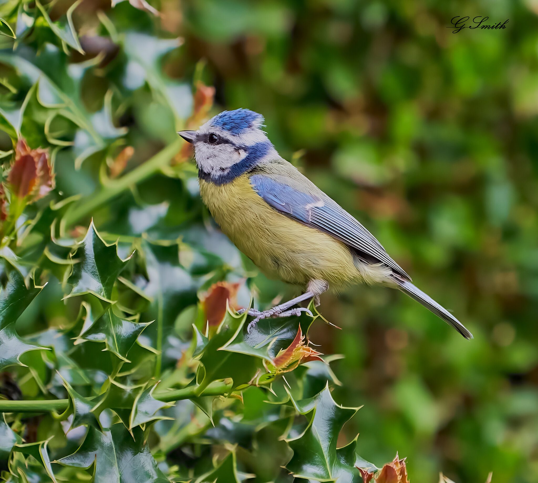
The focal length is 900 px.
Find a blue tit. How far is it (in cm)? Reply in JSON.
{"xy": [288, 218], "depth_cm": 28.4}
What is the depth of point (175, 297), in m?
0.259
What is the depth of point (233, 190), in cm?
28.6
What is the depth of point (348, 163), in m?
0.384
